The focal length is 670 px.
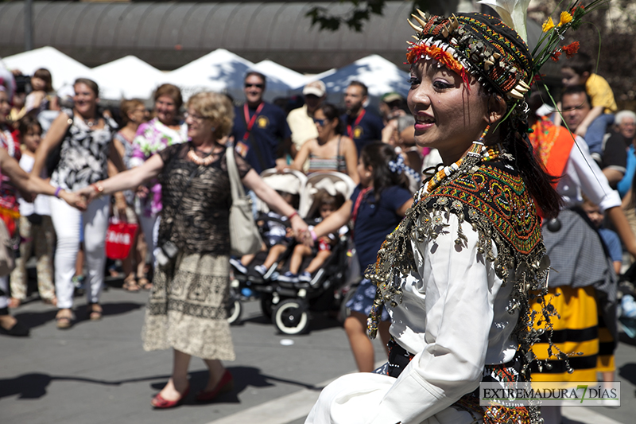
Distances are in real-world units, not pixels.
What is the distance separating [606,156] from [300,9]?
14.5 meters

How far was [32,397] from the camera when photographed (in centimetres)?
496

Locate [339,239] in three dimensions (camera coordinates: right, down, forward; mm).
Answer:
(228, 293, 7305)

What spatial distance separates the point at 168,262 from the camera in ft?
16.0

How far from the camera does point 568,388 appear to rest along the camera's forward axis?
3.72 metres

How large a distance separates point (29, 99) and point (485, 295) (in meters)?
9.47

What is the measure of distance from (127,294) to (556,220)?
6174 mm

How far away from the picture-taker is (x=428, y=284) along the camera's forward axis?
1656mm

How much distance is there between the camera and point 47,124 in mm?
9102

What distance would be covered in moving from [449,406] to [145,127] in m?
6.85

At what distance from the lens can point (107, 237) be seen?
8219 millimetres

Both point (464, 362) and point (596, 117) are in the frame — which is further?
point (596, 117)

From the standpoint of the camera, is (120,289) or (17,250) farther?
(120,289)

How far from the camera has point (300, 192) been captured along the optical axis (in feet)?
27.9

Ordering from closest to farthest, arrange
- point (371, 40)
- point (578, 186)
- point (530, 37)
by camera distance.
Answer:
point (530, 37), point (578, 186), point (371, 40)

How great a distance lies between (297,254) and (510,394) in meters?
5.75

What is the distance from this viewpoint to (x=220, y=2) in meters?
20.8

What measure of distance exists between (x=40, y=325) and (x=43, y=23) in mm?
16631

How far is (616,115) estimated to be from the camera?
8930mm

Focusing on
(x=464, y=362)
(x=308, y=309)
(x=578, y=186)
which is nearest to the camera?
(x=464, y=362)

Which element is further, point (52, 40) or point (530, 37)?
point (52, 40)

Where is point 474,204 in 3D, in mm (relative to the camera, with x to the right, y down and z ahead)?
(392, -18, 1691)

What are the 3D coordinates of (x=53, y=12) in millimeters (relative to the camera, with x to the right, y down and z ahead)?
(-8274, -6246, 21109)
